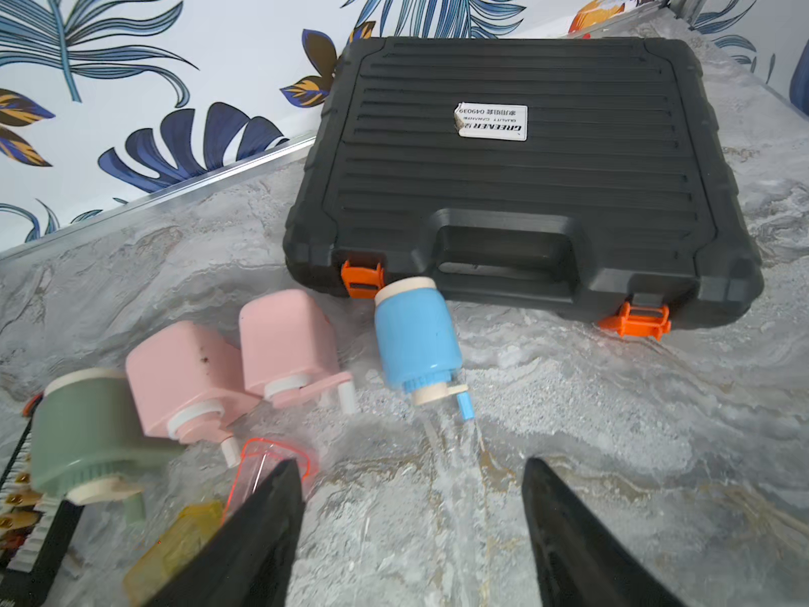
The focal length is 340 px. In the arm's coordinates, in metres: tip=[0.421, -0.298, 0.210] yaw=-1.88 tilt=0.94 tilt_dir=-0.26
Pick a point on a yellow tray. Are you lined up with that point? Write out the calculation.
Yellow tray: at (171, 552)
Where the gripper would land if lowered straight down: (429, 473)
Error right in the image ≈ -0.193 m
Error up in the image ≈ -0.049 m
Image right, in the arm's axes = (cos(yaw), sin(yaw)) = (cos(-1.88), sin(-1.88)) = (-0.304, -0.953)
Image up, in the arm's axes = (-sin(yaw), cos(yaw)) = (0.953, -0.304)
Move = error right × image right + error up × image up = -0.193 × (-0.304, -0.953) + (-0.049) × (0.953, -0.304) = (0.012, 0.199) m
Goal = tip + move = (0.421, -0.298) + (0.012, 0.199) = (0.433, -0.099) m
Distance to move = √(0.012² + 0.199²) = 0.199 m
Lined up (within 0.02 m)? 0.199 ≥ 0.02, so no
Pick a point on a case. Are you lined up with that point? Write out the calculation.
Case: at (512, 173)
Where the gripper would land if lowered straight down: (429, 473)
Error right in the image ≈ 0.076 m
Error up in the image ≈ 0.209 m
Image right, in the arm's axes = (cos(yaw), sin(yaw)) = (cos(-1.88), sin(-1.88)) = (-0.304, -0.953)
Image up, in the arm's axes = (-sin(yaw), cos(yaw)) = (0.953, -0.304)
Move = error right × image right + error up × image up = 0.076 × (-0.304, -0.953) + 0.209 × (0.953, -0.304) = (0.176, -0.136) m
Goal = tip + move = (0.421, -0.298) + (0.176, -0.136) = (0.597, -0.434) m
Distance to move = √(0.176² + (-0.136)²) = 0.222 m
Lined up (within 0.02 m)? 0.222 ≥ 0.02, so no
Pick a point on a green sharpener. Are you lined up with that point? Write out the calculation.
Green sharpener: at (87, 437)
Where the gripper would land if lowered straight down: (429, 473)
Error right in the image ≈ -0.223 m
Error up in the image ≈ 0.020 m
Image right, in the arm's axes = (cos(yaw), sin(yaw)) = (cos(-1.88), sin(-1.88)) = (-0.304, -0.953)
Image up, in the arm's axes = (-sin(yaw), cos(yaw)) = (0.953, -0.304)
Move = error right × image right + error up × image up = -0.223 × (-0.304, -0.953) + 0.020 × (0.953, -0.304) = (0.087, 0.206) m
Goal = tip + move = (0.421, -0.298) + (0.087, 0.206) = (0.508, -0.092) m
Distance to move = √(0.087² + 0.206²) = 0.224 m
Lined up (within 0.02 m)? 0.224 ≥ 0.02, so no
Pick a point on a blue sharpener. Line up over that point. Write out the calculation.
Blue sharpener: at (417, 337)
Where the gripper would land if lowered straight down: (429, 473)
Error right in the image ≈ -0.005 m
Error up in the image ≈ 0.077 m
Image right, in the arm's axes = (cos(yaw), sin(yaw)) = (cos(-1.88), sin(-1.88)) = (-0.304, -0.953)
Image up, in the arm's axes = (-sin(yaw), cos(yaw)) = (0.953, -0.304)
Move = error right × image right + error up × image up = -0.005 × (-0.304, -0.953) + 0.077 × (0.953, -0.304) = (0.075, -0.019) m
Goal = tip + move = (0.421, -0.298) + (0.075, -0.019) = (0.496, -0.317) m
Distance to move = √(0.075² + (-0.019)²) = 0.077 m
Lined up before the move (within 0.02 m)? 0.077 ≥ 0.02, so no
